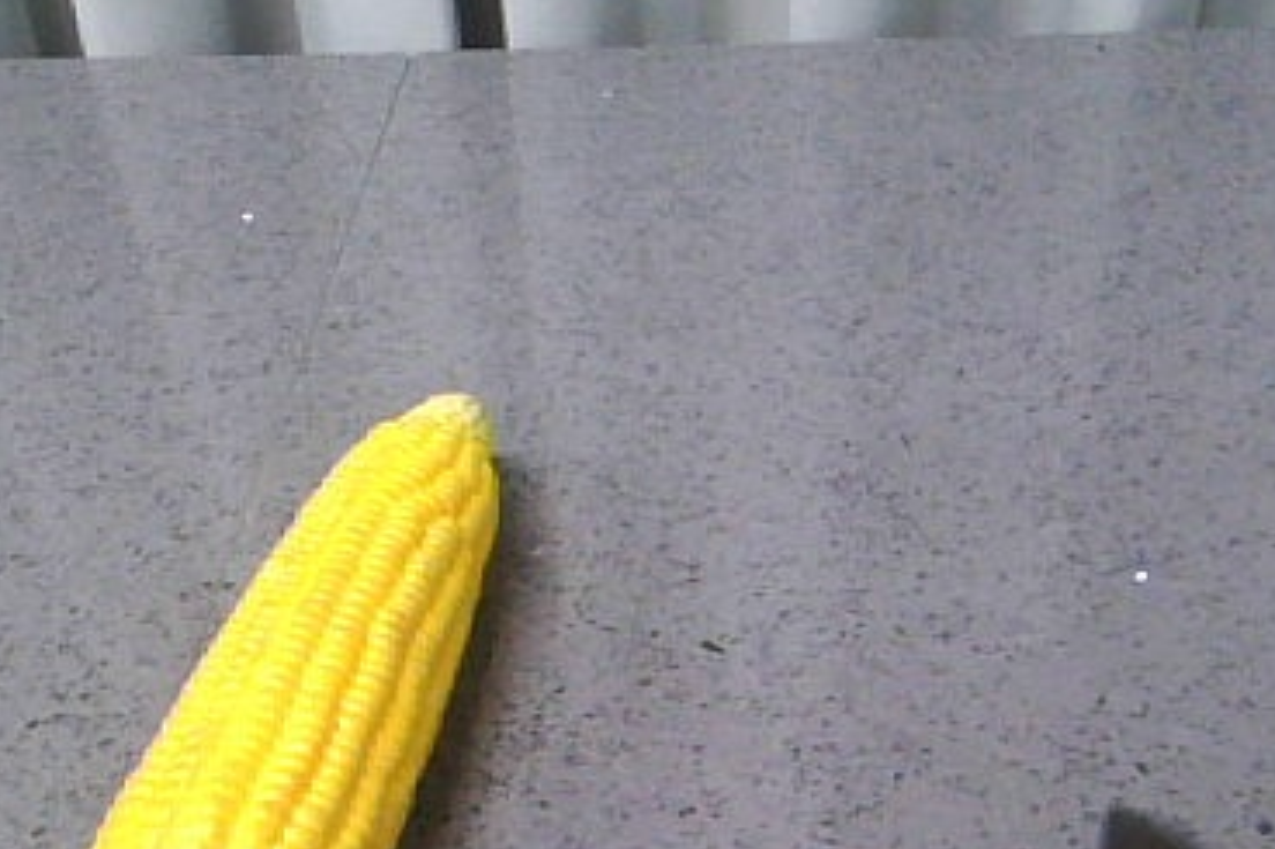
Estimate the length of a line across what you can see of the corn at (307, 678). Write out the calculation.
True size ≈ 4.8 cm
Opposite edges: (218, 632), (430, 742)
Size in the image = √((430 − 218)² + (742 − 632)²) = 239 px
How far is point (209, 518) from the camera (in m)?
0.45
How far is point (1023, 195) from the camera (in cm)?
56.8
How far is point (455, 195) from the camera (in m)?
0.58
